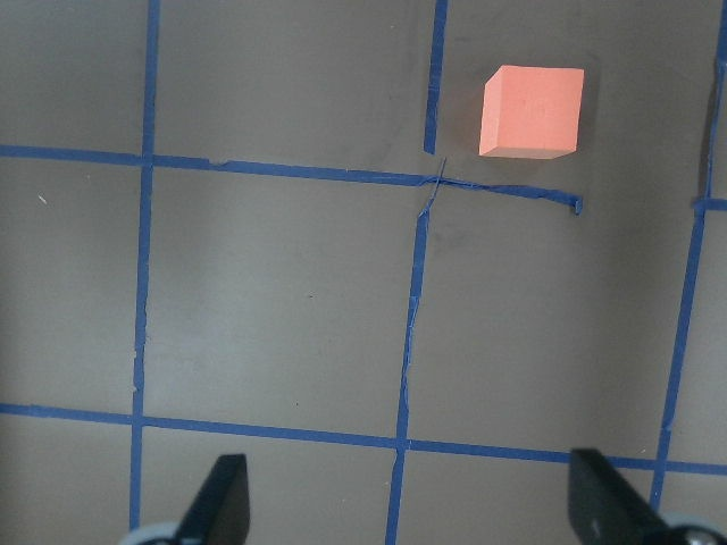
1. From fingertips to the orange block, what's the distance?
[a] 18 cm [b] 31 cm [c] 10 cm [d] 6 cm
b
